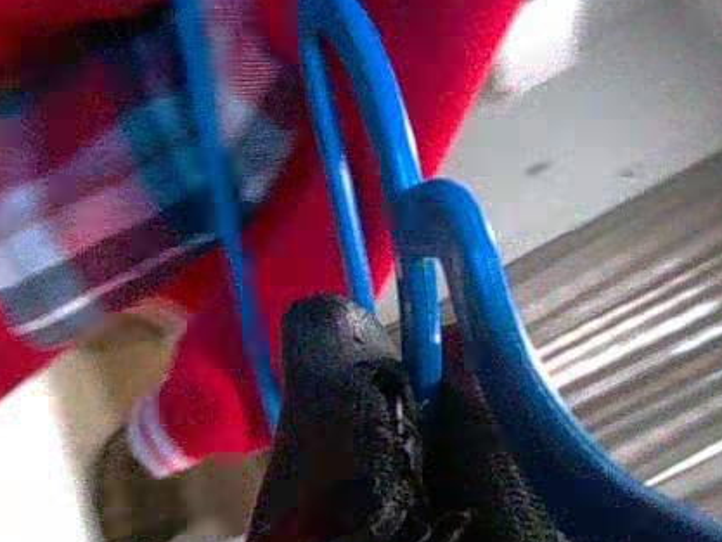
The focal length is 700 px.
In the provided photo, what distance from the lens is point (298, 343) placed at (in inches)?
3.10

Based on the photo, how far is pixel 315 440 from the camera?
65mm

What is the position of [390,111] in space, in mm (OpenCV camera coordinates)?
(3, -18, 81)

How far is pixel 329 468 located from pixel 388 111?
0.041 metres

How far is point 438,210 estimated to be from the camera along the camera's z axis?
7.0 centimetres

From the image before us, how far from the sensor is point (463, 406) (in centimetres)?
7.6

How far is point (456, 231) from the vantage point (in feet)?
0.221

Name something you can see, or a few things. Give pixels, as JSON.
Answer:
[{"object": "blue hanger", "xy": [399, 156]}]

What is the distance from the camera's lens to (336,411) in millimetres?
66

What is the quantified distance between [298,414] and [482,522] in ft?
0.066

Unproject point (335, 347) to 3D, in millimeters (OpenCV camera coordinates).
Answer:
(-3, 8, 76)

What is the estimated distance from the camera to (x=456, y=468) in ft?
0.229

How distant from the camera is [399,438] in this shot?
0.214ft

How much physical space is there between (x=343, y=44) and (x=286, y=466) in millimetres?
52
